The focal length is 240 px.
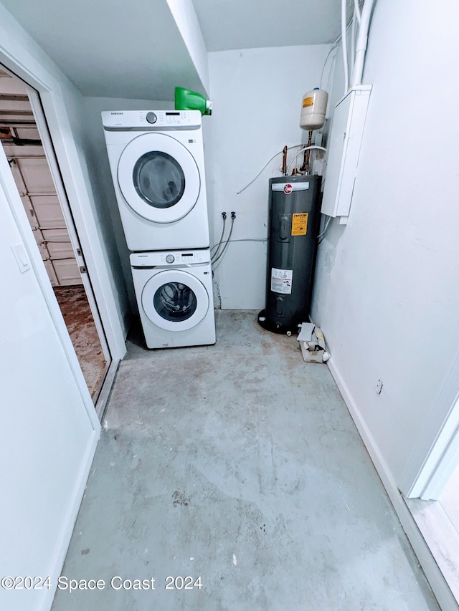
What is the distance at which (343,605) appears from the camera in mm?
860

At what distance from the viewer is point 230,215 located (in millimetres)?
2391

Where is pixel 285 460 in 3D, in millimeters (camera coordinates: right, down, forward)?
(302, 835, 1304)

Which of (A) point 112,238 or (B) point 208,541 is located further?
(A) point 112,238

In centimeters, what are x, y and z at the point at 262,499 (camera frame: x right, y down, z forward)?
(16, 92, 114)

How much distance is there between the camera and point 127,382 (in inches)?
72.7

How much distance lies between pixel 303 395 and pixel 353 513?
67 cm

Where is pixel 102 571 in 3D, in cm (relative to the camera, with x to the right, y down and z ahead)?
(-50, 104, 95)

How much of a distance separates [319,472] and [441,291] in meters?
1.03

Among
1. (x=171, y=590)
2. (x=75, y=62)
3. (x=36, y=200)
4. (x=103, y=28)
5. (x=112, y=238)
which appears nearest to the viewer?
(x=171, y=590)

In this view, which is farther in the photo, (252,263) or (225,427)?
(252,263)

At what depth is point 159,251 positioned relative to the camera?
184cm

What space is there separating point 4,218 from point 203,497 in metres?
1.43

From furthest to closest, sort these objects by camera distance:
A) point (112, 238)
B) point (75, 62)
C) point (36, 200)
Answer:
point (36, 200) > point (112, 238) > point (75, 62)

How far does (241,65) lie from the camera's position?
1.93m

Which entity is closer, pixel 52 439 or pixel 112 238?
pixel 52 439

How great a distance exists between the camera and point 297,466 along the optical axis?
1.27 m

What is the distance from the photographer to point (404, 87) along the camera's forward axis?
106 cm

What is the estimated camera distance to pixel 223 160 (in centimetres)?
221

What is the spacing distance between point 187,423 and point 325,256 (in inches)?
65.5

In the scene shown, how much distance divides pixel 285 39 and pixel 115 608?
328cm

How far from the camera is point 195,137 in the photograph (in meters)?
1.54

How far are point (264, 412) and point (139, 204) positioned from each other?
63.7 inches
